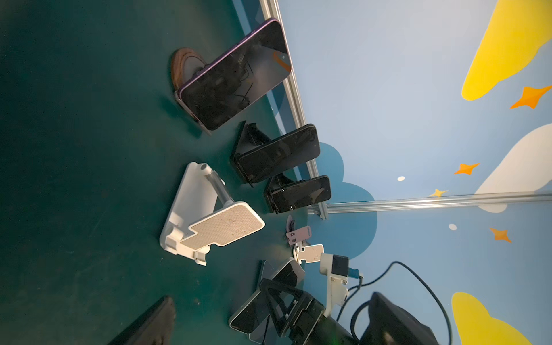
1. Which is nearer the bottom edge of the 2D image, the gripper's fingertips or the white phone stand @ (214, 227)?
the gripper's fingertips
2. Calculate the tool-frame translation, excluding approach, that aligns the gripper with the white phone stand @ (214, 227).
0.063m left, 0.047m down
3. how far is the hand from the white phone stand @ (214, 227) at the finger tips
0.131m
